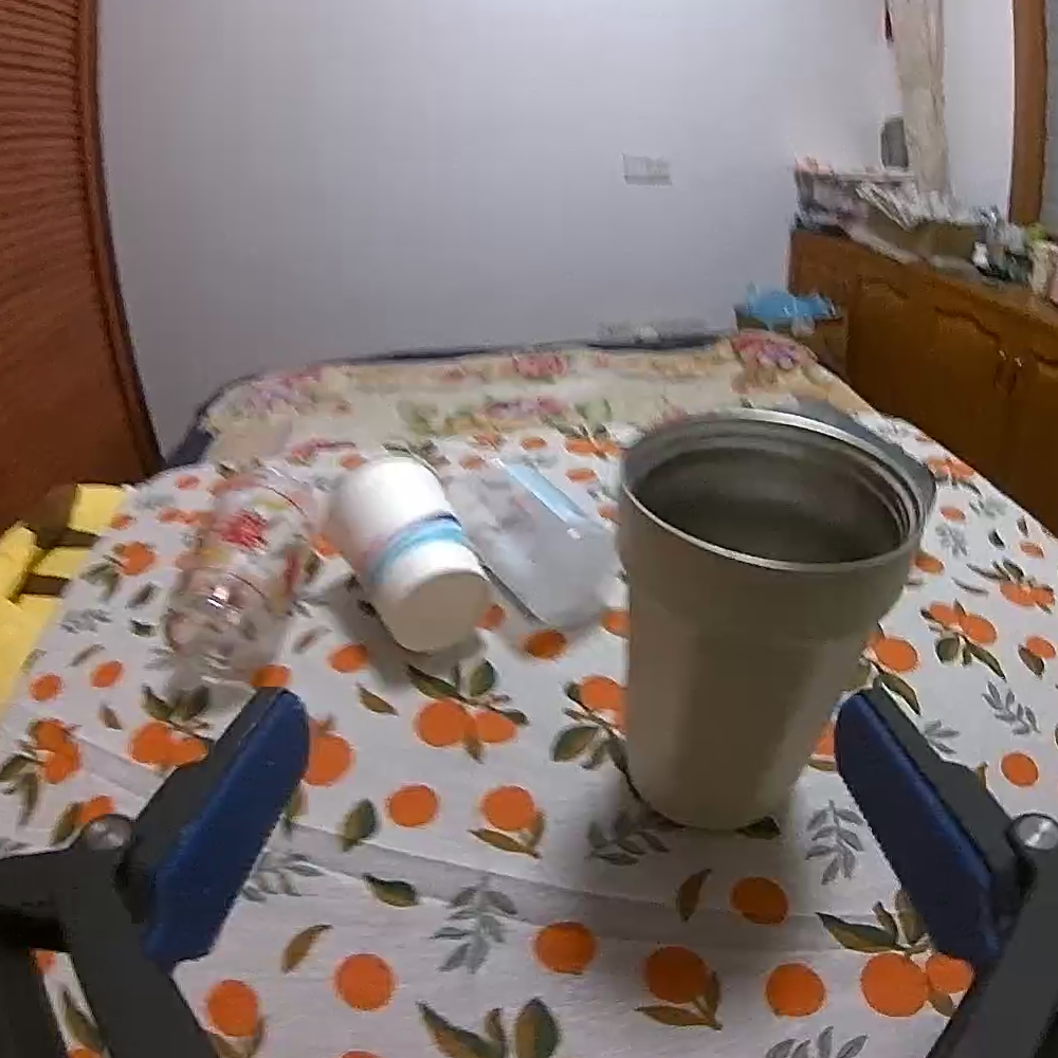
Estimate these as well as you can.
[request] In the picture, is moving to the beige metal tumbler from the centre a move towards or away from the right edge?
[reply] towards
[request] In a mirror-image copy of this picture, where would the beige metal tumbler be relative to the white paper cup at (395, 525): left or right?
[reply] left
